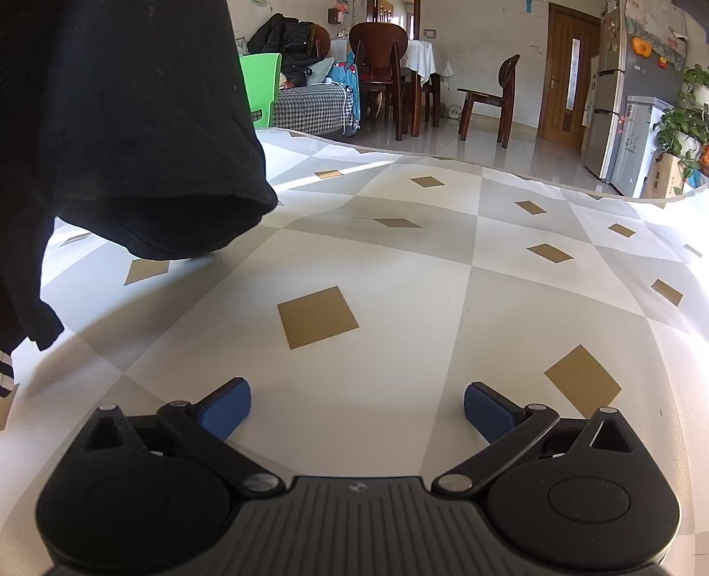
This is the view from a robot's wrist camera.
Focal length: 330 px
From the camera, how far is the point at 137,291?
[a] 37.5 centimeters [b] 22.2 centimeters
b

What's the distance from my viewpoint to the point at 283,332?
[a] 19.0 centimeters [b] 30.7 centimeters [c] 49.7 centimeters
a

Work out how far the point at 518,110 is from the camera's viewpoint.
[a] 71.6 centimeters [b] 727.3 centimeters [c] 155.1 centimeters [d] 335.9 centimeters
d

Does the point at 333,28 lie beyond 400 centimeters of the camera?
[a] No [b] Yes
a

